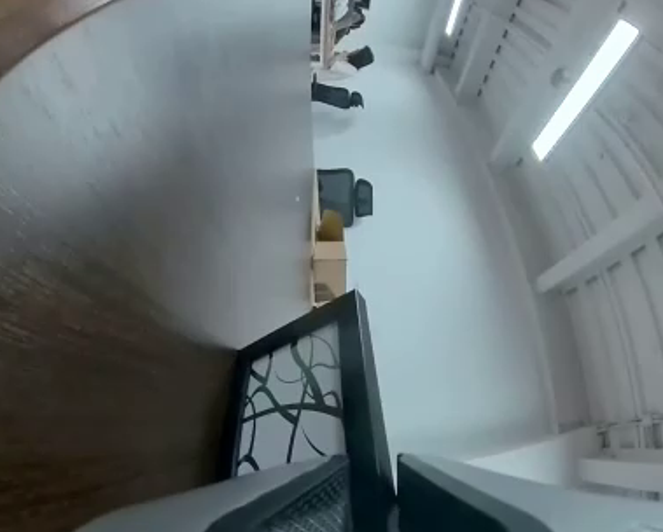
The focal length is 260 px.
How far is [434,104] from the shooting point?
3259 mm

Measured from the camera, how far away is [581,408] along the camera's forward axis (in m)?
1.309

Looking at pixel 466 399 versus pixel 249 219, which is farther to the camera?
pixel 466 399

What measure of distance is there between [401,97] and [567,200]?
2500 mm

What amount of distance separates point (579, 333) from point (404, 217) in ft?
5.968

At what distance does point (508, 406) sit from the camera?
1445mm

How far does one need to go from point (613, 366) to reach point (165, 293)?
2438 millimetres

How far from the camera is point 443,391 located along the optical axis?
1.553 meters

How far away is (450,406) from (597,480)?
1227 mm

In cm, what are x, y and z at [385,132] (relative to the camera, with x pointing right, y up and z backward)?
(55.5, 152.4, -290.6)

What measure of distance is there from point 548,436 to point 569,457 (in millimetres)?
227

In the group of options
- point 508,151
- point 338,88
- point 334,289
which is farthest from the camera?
point 338,88

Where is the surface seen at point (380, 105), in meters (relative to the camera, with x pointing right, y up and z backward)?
(0.537, 2.037, -3.199)

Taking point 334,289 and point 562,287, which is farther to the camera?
point 562,287

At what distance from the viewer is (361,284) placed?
6.487 feet

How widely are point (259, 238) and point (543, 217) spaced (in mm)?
2786

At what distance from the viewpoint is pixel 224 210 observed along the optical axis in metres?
0.195

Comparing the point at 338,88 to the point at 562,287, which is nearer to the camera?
the point at 562,287

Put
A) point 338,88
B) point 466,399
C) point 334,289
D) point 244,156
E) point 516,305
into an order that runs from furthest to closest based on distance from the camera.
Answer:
1. point 338,88
2. point 516,305
3. point 466,399
4. point 334,289
5. point 244,156

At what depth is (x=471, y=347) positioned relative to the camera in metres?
1.687

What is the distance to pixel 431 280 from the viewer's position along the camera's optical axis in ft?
6.446

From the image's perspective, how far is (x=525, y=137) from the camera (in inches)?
88.20

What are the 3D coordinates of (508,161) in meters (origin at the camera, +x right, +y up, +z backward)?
(1.853, 1.249, -2.519)
